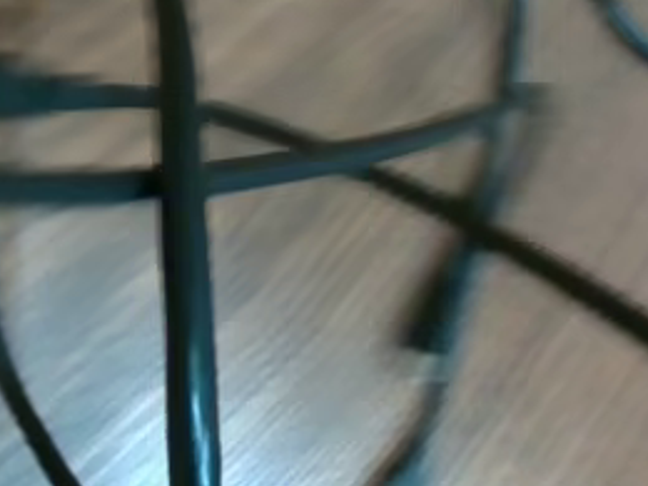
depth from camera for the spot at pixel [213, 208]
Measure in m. 0.188 m
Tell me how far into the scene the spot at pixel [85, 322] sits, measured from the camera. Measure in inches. 6.8 in
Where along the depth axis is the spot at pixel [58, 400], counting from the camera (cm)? 16.9 cm
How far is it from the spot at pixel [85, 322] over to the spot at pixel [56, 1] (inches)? 2.7 in
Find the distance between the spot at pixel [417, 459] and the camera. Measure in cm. 22.6 cm
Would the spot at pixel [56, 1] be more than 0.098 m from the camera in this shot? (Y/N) Y
